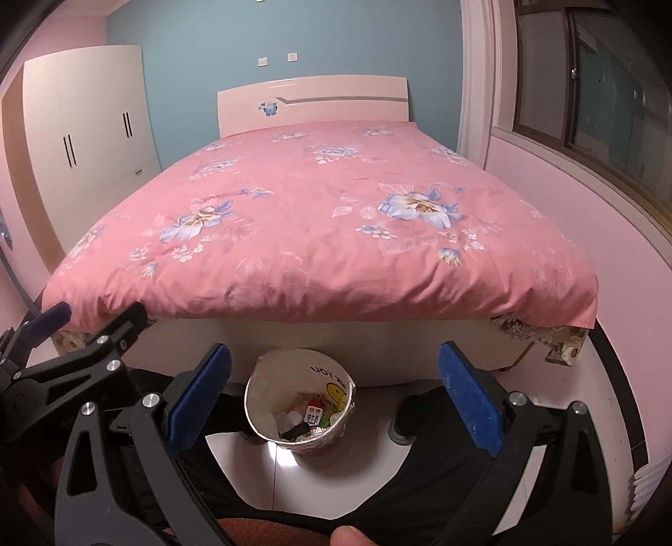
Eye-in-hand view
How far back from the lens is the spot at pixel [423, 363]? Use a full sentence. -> Looking through the camera, the spot at pixel [423, 363] is about 69.3 centimetres away.
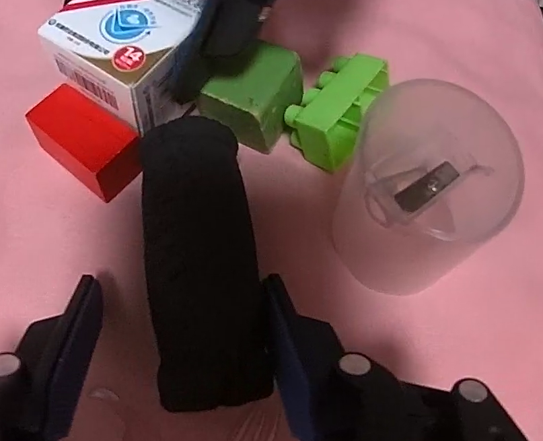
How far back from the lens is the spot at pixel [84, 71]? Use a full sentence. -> Looking through the camera, the spot at pixel [84, 71] is about 10.9 centimetres away.
